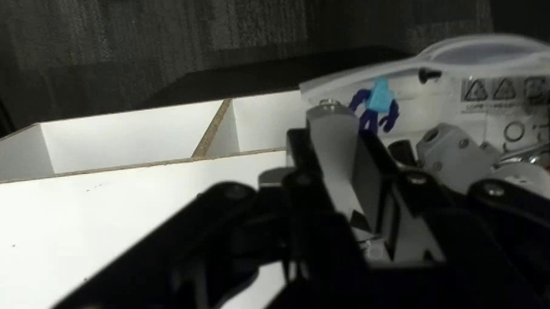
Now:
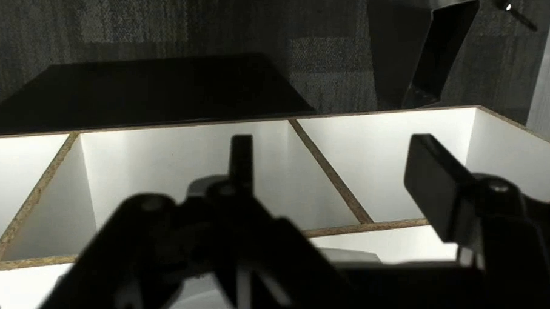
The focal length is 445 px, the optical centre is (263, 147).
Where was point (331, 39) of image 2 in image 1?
[449, 23]
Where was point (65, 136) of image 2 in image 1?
[220, 101]
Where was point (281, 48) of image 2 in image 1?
[398, 37]
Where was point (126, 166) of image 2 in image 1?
[272, 130]
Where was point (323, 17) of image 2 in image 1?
[440, 1]
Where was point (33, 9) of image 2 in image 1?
[172, 24]
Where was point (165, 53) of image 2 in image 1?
[286, 52]
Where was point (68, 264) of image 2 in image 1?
[262, 154]
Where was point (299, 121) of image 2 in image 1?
hidden
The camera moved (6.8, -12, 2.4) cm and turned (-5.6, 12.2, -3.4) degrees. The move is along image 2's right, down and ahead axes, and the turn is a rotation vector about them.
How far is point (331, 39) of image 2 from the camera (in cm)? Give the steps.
In image 1: (449, 23)
Lens distortion: small
With the camera's turn undone = (449, 23) rotated by (5.6, -12.2, 3.4) degrees = (357, -7)
Shift in y = -7 - 39 = -46 px
Pixels from centre = -7 - 147 = -154 px
Depth = (focal length * move down - pixels from centre * move ahead) / shift = (445 * (-12) - (-154) * 2.4) / (-46) = (-5340 - (-369.6)) / (-46) = -4970.4 / (-46) = 108.1 cm
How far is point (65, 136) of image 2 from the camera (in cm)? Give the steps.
In image 1: (220, 101)
Lens distortion: small
With the camera's turn undone = (220, 101) rotated by (5.6, -12.2, 3.4) degrees = (124, 48)
Shift in y = 48 - 136 = -88 px
Pixels from centre = 48 - 147 = -99 px
Depth = (focal length * move down - pixels from centre * move ahead) / shift = (445 * (-12) - (-99) * 2.4) / (-88) = (-5340 - (-237.6)) / (-88) = -5102.4 / (-88) = 58.0 cm
